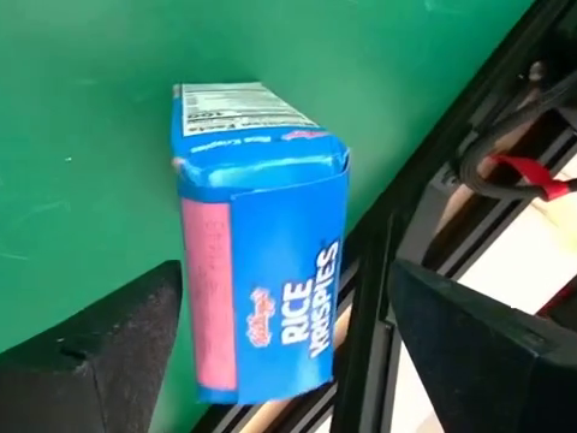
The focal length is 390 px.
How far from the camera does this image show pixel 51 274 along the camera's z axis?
0.223 meters

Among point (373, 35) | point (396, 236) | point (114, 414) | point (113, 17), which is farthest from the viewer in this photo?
point (396, 236)

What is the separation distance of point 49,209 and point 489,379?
0.708ft

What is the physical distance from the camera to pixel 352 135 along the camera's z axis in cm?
22.1

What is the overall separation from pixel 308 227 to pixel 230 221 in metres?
0.021

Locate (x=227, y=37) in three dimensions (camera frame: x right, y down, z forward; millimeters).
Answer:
(-29, -86, 186)

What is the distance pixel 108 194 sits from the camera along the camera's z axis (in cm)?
20.8

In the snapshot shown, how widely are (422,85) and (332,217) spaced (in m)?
0.146

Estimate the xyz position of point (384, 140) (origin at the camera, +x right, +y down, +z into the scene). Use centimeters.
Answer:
(5.4, -4.3, 22.7)

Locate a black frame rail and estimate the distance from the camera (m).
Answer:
(441, 181), 0.224 m

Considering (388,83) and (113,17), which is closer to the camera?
(113,17)

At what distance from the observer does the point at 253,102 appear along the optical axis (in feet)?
0.469

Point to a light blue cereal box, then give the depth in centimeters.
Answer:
[261,251], 9.8 centimeters

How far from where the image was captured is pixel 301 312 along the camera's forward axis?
110 mm

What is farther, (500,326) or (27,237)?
(27,237)

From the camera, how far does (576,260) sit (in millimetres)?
306

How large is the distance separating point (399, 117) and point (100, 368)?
0.203 m

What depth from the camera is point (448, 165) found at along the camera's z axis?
0.221 metres

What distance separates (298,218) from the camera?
98 millimetres
